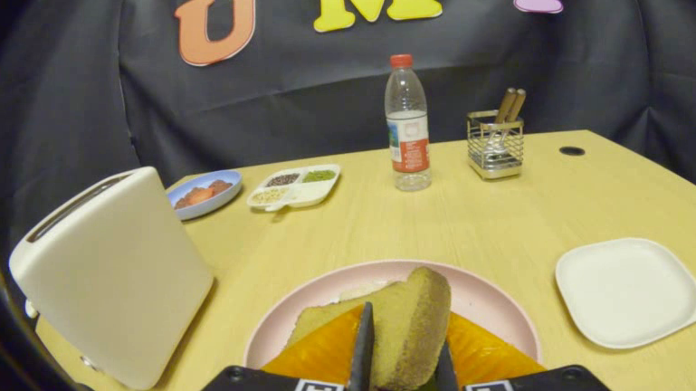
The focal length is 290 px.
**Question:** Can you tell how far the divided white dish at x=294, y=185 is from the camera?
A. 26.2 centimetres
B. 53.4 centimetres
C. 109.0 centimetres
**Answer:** B

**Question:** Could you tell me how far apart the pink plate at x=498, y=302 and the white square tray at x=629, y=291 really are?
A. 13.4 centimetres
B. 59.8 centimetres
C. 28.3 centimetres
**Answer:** A

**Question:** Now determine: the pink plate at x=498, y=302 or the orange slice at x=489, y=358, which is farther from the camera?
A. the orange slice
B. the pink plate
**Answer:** B

